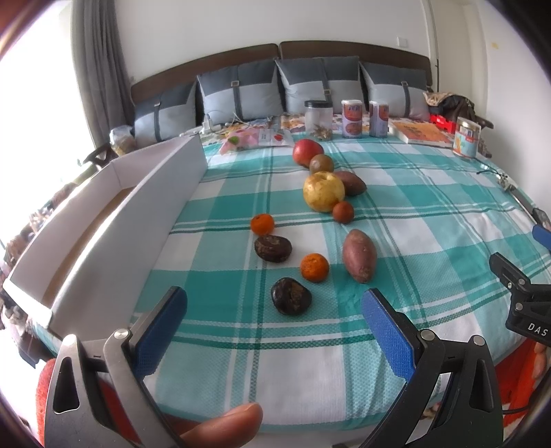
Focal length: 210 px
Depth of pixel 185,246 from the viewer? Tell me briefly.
Measured from the camera, pixel 185,246 is 11.8 in away.

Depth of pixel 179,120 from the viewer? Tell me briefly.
Measured from the camera, pixel 179,120 is 50.1 in away.

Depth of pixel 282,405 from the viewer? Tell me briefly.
Measured from the camera, pixel 282,405 is 5.2 in away.

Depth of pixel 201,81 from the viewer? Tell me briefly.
Measured from the camera, pixel 201,81 is 47.9 in away.

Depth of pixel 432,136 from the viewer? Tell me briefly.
Measured from the camera, pixel 432,136 is 20.9 in away.

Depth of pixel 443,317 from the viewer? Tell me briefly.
Measured from the camera, pixel 443,317 is 6.2 in away.

